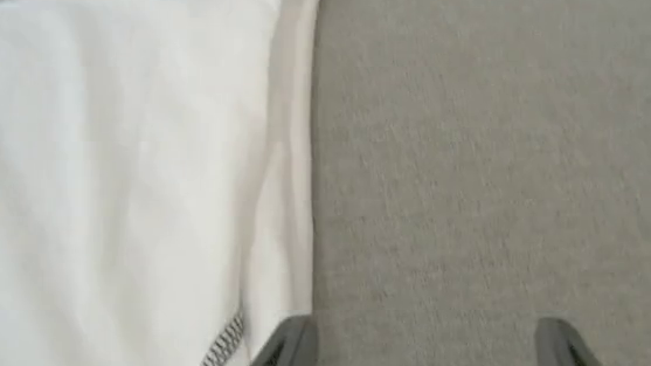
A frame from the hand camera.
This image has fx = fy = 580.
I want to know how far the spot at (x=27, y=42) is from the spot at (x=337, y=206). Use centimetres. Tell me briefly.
From the spot at (x=27, y=42) to the spot at (x=337, y=206) it is 24.6 centimetres.

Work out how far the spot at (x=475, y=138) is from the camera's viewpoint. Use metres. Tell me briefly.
In camera coordinates, the spot at (x=475, y=138) has a depth of 0.272 metres.

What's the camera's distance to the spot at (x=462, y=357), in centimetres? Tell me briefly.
The distance from the camera to the spot at (x=462, y=357) is 20.3 centimetres.

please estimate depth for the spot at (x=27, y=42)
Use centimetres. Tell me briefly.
The camera sees the spot at (x=27, y=42) at a depth of 39.5 centimetres.

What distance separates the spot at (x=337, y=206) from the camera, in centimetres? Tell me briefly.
From the lens, the spot at (x=337, y=206) is about 26.0 centimetres away.

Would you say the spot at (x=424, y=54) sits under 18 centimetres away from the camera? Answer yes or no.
no

